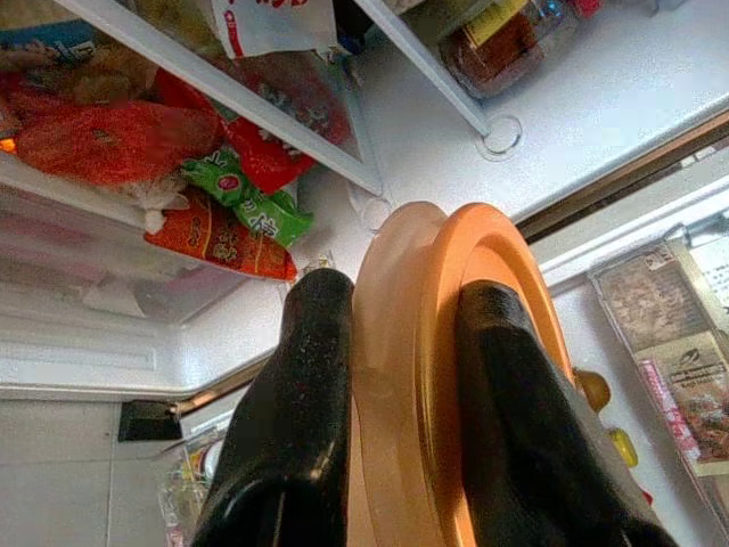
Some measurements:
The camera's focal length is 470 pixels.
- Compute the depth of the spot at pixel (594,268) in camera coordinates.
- 40.2 cm
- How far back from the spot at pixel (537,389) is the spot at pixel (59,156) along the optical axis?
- 40.8 cm
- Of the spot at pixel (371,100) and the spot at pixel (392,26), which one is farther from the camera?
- the spot at pixel (371,100)
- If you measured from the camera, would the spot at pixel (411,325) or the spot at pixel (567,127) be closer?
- the spot at pixel (411,325)
